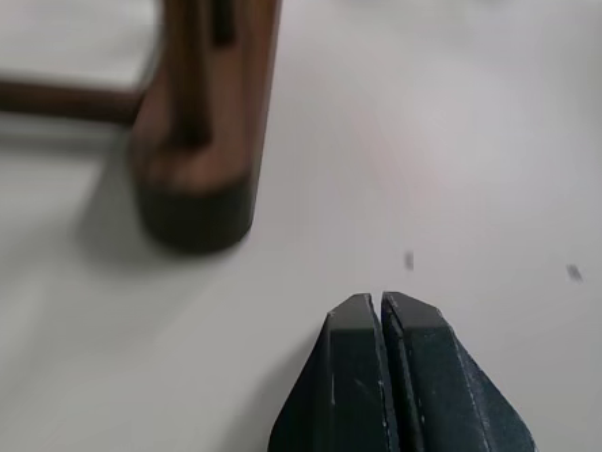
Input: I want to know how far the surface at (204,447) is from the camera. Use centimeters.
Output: 8.3cm
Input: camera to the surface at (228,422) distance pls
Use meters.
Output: 0.086m
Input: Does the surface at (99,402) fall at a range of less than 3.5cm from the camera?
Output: No
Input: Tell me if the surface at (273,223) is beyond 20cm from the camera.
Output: No
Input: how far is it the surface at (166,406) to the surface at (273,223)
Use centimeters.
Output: 4.4cm
